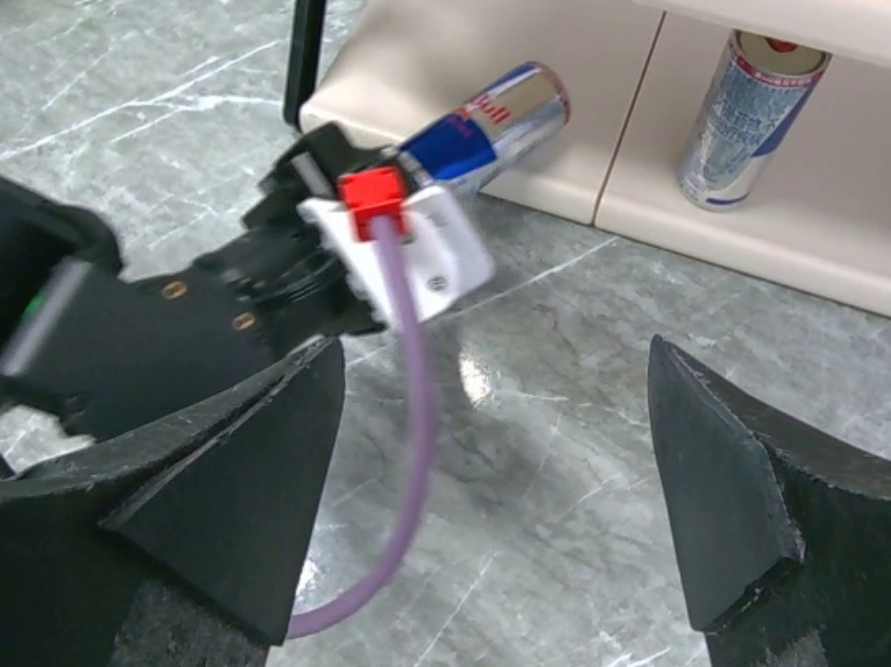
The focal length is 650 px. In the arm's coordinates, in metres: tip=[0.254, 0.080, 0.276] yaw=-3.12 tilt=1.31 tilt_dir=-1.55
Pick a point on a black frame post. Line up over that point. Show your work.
Black frame post: pixel (311, 15)
Where the gripper would land: (517, 488)
Offset right in the picture: about -0.146 m
Offset up in the picture: about 0.315 m
Picture right, in the arm's axes = (cos(yaw), sin(yaw)) = (cos(-3.12), sin(-3.12)) = (-1.000, -0.022)
Picture up, in the arm's axes = (-sin(yaw), cos(yaw)) = (0.022, -1.000)
Move = offset right * picture right + offset up * picture up = -0.146 * (-1.000, -0.022) + 0.315 * (0.022, -1.000) = (0.153, -0.312) m
Goal = tip + move = (0.254, 0.080) + (0.153, -0.312) = (0.407, -0.232) m
Distance to move = sqrt(0.153^2 + (-0.312)^2) = 0.347 m
Lined up before moving (within 0.02 m)? 0.347 >= 0.02, so no
